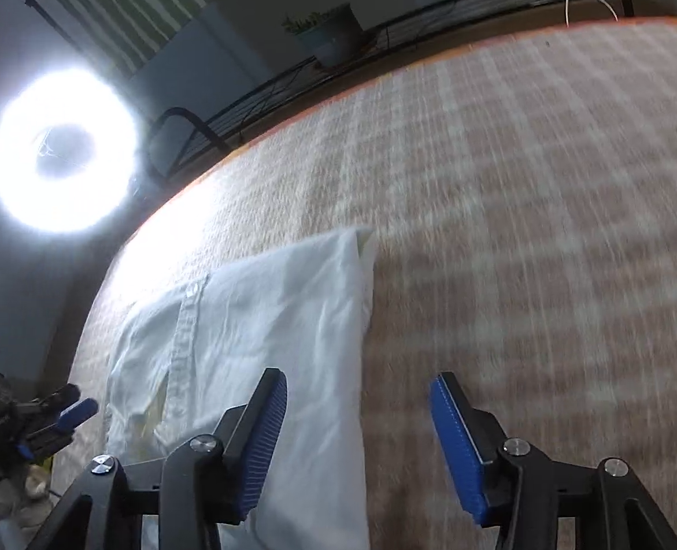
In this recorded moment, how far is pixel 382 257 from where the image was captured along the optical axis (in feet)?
0.743

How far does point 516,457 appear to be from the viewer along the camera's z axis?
6.9 centimetres

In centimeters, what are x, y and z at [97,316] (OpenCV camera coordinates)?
(-47.5, 7.9, 58.0)

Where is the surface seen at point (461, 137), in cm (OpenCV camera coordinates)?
(9.2, -10.5, 24.3)

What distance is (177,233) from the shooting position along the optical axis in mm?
488

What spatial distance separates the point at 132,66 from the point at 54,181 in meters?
0.480

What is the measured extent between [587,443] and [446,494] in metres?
0.067

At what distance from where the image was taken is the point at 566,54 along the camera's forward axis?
232 millimetres

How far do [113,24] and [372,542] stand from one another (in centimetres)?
111.1

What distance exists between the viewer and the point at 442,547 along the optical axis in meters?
0.120

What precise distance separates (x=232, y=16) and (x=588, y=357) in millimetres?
1538

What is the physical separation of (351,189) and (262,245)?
10.1cm

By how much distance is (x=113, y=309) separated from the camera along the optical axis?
53.0 cm

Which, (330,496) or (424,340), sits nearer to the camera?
(330,496)

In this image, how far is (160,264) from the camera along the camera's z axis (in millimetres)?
473

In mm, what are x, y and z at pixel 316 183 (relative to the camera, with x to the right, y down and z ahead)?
(-20, -84, 319)

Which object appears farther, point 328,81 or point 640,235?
point 328,81

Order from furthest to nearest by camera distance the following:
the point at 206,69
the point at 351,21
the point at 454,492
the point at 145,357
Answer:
the point at 206,69 → the point at 351,21 → the point at 145,357 → the point at 454,492

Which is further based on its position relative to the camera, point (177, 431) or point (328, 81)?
point (328, 81)

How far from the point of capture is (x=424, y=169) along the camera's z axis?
0.810ft

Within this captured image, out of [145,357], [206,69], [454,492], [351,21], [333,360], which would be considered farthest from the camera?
[206,69]

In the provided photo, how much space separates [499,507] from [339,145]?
32.8 centimetres

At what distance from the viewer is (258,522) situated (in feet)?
0.472
